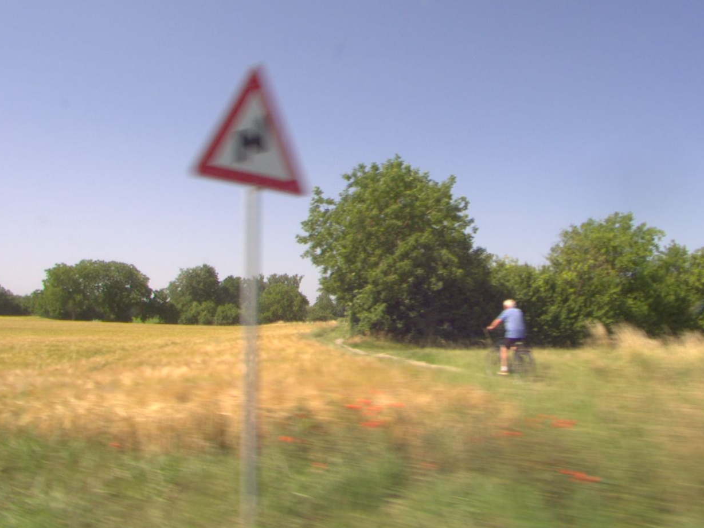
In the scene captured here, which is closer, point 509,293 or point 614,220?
point 509,293

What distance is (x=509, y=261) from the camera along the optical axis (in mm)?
38333

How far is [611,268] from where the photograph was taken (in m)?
38.7

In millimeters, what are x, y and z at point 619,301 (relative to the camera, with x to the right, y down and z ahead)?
(18380, 2424, 37407)

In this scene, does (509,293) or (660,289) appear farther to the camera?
(660,289)

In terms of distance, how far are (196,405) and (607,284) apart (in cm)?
3790

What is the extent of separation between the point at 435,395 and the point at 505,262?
34422 millimetres

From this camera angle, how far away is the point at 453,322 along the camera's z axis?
32.4 metres

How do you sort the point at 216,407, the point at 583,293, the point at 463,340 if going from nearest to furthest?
the point at 216,407 → the point at 463,340 → the point at 583,293

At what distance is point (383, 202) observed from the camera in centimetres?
3127

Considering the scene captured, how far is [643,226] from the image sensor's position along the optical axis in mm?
41425

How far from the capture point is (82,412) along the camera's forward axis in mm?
6305

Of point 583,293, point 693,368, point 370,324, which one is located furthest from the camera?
point 583,293

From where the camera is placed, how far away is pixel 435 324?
105 feet

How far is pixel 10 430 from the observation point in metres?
6.96

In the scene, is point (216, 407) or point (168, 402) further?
point (168, 402)

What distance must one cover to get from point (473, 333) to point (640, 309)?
14373 mm

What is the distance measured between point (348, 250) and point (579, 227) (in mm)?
21946

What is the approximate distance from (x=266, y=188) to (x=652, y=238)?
43647 millimetres

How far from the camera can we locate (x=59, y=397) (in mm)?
7085

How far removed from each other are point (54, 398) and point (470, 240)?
28.0 meters

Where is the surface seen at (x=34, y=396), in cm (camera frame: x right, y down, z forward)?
(-414, 168, 758)

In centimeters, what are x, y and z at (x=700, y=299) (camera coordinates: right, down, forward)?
(2638, 254, 4088)
